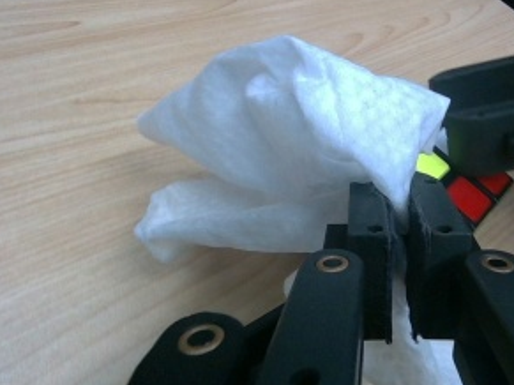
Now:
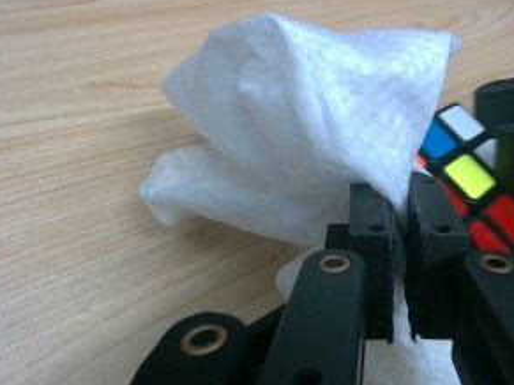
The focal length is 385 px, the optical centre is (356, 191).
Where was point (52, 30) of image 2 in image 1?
[37, 54]
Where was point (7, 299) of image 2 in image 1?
[4, 298]
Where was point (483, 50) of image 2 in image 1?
[454, 48]
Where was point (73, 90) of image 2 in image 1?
[59, 108]
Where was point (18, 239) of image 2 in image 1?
[12, 244]
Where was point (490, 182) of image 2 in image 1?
[445, 167]
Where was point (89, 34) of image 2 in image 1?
[72, 55]
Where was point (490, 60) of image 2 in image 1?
[461, 58]
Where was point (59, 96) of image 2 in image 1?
[45, 113]
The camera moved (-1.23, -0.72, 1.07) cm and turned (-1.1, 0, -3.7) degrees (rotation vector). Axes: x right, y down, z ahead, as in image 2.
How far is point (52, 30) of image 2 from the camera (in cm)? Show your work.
Same point in image 1: (37, 54)
Lens distortion: small
With the camera's turn undone = (37, 54) rotated by (1.1, 0, 3.7) degrees = (44, 25)
Shift in x = 44 - 52 = -8 px, too small to triangulate
Estimated depth ≈ 17.4 cm
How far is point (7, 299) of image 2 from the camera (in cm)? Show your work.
Same point in image 1: (4, 298)
Lens distortion: small
With the camera's turn undone = (4, 298) rotated by (1.1, 0, 3.7) degrees = (0, 267)
Shift in y = 267 - 299 = -32 px
Pixels from centre = 267 - 191 = 76 px
Depth = (focal length × move down - pixels from centre × move ahead) / shift = (385 × (-0.72) - 76 × 1.07) / (-32) = (-277.2 - 81.32) / (-32) = -358.52 / (-32) = 11.2 cm
